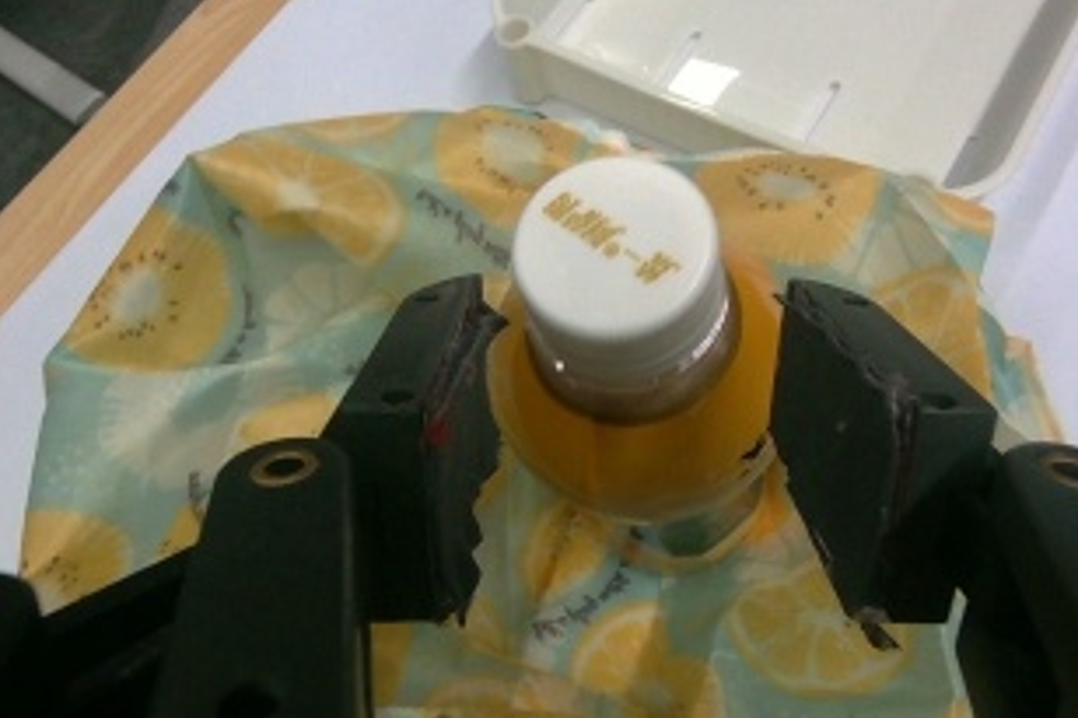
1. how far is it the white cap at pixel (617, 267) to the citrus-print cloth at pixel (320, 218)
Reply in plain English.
The vector from the white cap at pixel (617, 267) to the citrus-print cloth at pixel (320, 218) has a length of 4.7 inches.
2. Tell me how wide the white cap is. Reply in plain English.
The true width of the white cap is 1.1 inches.
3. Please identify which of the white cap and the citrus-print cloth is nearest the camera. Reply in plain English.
Of the two, the white cap and the citrus-print cloth, the one nearest the camera is the white cap.
